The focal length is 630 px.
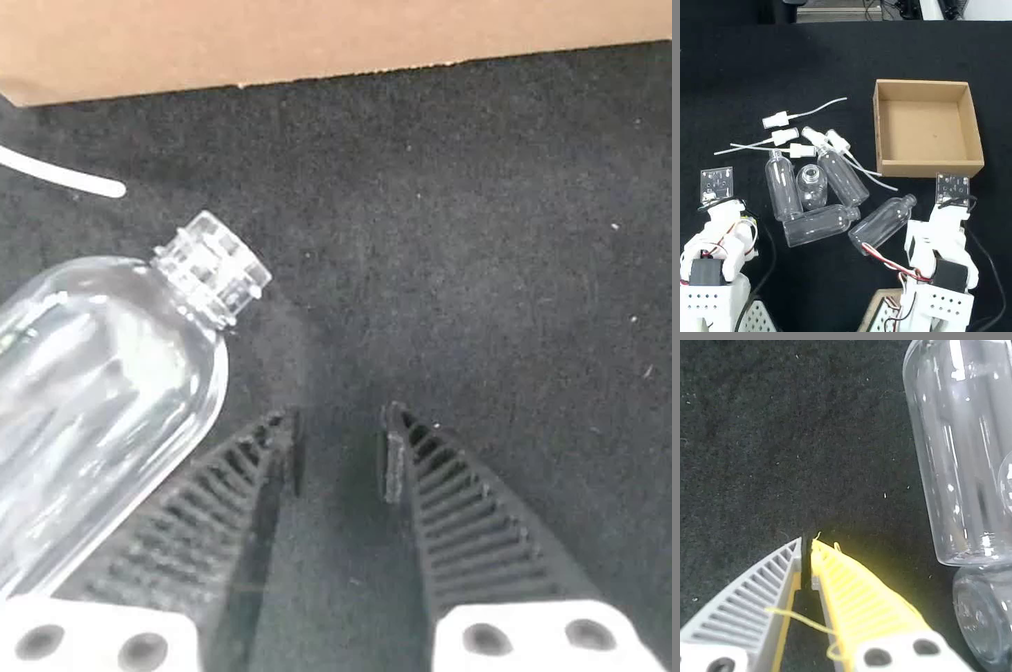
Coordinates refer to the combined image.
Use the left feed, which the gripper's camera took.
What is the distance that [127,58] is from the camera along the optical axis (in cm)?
14.1

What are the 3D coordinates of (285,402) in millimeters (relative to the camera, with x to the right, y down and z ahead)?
(-12, 16, 157)

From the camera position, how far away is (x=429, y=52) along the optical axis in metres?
0.155

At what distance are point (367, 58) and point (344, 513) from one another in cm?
11.1

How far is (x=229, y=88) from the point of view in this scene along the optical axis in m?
0.161

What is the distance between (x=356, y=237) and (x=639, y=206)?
72 millimetres

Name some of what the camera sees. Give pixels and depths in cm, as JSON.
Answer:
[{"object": "cardboard box", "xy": [310, 41], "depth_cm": 14.4}, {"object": "uncapped bottle", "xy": [72, 378], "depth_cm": 14.4}]

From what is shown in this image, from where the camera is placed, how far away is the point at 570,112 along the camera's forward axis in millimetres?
160

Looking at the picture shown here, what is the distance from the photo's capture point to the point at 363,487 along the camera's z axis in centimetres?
15.6

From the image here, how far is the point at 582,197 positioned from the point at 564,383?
47mm

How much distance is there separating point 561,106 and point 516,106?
11mm

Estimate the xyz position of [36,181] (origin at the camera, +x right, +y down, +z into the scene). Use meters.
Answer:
(-0.074, -0.038, 0.160)

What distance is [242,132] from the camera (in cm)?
16.0

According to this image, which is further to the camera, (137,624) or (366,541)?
(366,541)

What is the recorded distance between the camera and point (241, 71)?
0.153 meters

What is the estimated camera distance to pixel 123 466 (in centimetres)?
14.4

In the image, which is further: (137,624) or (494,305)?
(494,305)
